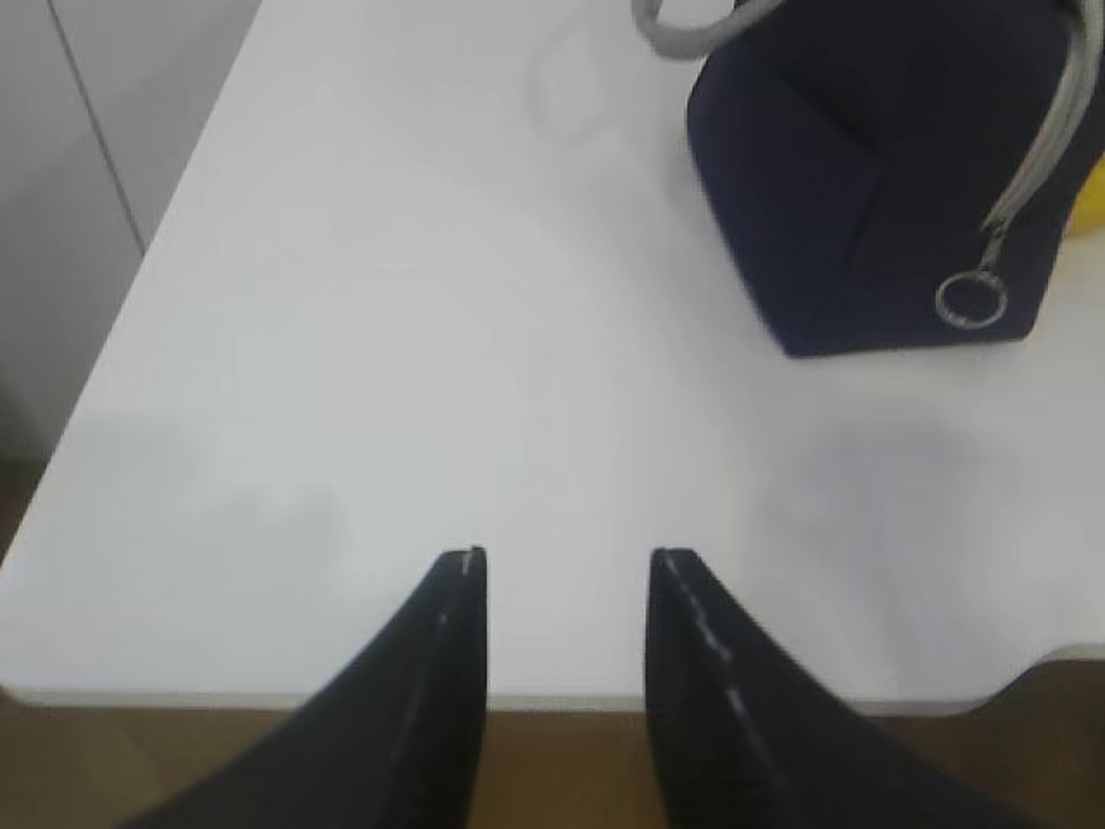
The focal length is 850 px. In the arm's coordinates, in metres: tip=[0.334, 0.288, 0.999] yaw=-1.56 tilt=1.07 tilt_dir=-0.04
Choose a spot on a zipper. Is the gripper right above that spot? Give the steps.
Zipper: at (1057, 121)
Where the gripper would land: below the picture
Offset right in the picture ~ 0.210 m
Offset up in the picture ~ 0.260 m
Picture right, in the arm's axes = (cos(yaw), sin(yaw)) = (cos(-1.56), sin(-1.56)) = (0.011, -1.000)
Picture up, in the arm's axes = (-sin(yaw), cos(yaw)) = (1.000, 0.011)
Move = offset right * picture right + offset up * picture up = 0.210 * (0.011, -1.000) + 0.260 * (1.000, 0.011) = (0.262, -0.207) m
New position = tip + move = (0.334, 0.288) + (0.262, -0.207) = (0.596, 0.081) m
Length of the move = sqrt(0.262**2 + (-0.207)**2) = 0.334 m
Lined up (within 0.02 m)? 0.334 >= 0.02, so no
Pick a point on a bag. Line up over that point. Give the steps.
Bag: at (895, 154)
Where the gripper would land: below the picture
Offset right in the picture ~ 0.151 m
Offset up in the picture ~ 0.261 m
Picture right, in the arm's axes = (cos(yaw), sin(yaw)) = (cos(-1.56), sin(-1.56)) = (0.011, -1.000)
Picture up, in the arm's axes = (-sin(yaw), cos(yaw)) = (1.000, 0.011)
Move = offset right * picture right + offset up * picture up = 0.151 * (0.011, -1.000) + 0.261 * (1.000, 0.011) = (0.263, -0.148) m
New position = tip + move = (0.334, 0.288) + (0.263, -0.148) = (0.597, 0.140) m
Length of the move = sqrt(0.263**2 + (-0.148)**2) = 0.302 m
Already lined up (within 0.02 m)? 0.302 >= 0.02, so no
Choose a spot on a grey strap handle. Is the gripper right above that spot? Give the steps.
Grey strap handle: at (674, 42)
Where the gripper would land: below the picture
Offset right in the picture ~ 0.063 m
Offset up in the picture ~ 0.348 m
Picture right, in the arm's axes = (cos(yaw), sin(yaw)) = (cos(-1.56), sin(-1.56)) = (0.011, -1.000)
Picture up, in the arm's axes = (-sin(yaw), cos(yaw)) = (1.000, 0.011)
Move = offset right * picture right + offset up * picture up = 0.063 * (0.011, -1.000) + 0.348 * (1.000, 0.011) = (0.349, -0.059) m
New position = tip + move = (0.334, 0.288) + (0.349, -0.059) = (0.683, 0.229) m
Length of the move = sqrt(0.349**2 + (-0.059)**2) = 0.354 m
Lined up (within 0.02 m)? 0.354 >= 0.02, so no
